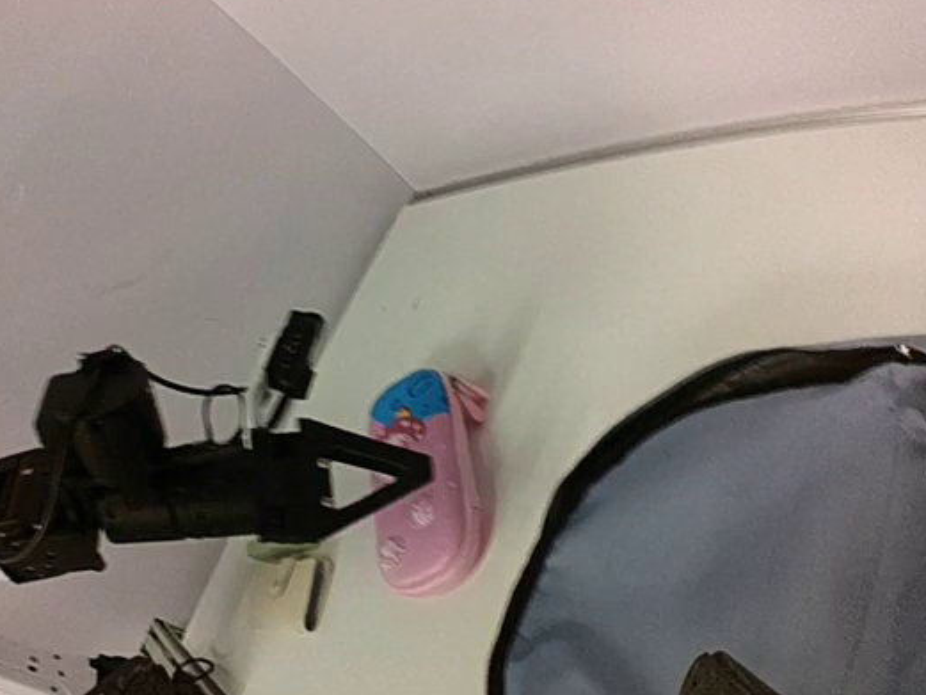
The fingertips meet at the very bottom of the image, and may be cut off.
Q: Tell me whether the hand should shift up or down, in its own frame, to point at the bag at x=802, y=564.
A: down
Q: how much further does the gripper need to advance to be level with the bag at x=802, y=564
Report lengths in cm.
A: 12.6
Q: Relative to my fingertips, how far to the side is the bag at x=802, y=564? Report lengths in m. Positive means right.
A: 0.177
